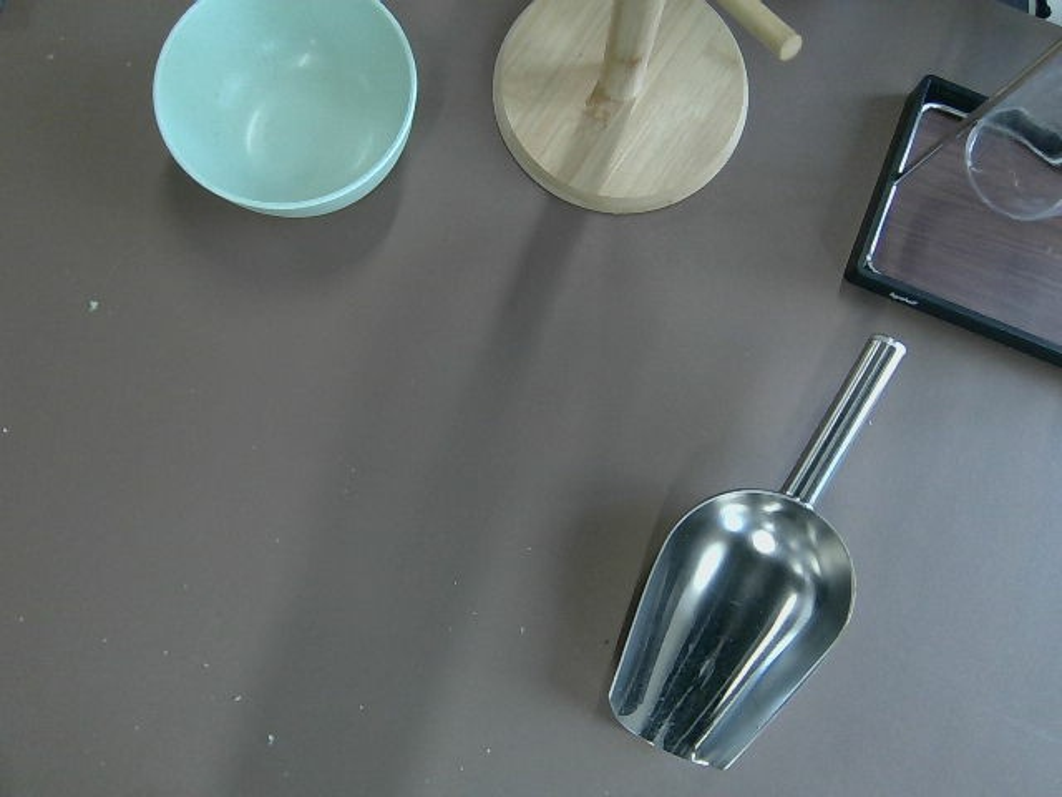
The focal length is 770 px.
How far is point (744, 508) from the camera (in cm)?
38.4
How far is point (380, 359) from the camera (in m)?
0.430
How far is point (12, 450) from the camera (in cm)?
41.7
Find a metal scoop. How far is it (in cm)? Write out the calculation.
Pixel: (750, 588)
Endpoints: (711, 498), (851, 599)
Size in pixels = √((851 - 711)² + (599 - 498)²) = 173 px
Physical size ≈ 8.3 cm
Distance from the camera = focal length × physical size / size in pixels = 770 × 8.3 / 173 = 36.9 cm
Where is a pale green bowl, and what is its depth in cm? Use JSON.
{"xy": [286, 98], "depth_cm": 43.7}
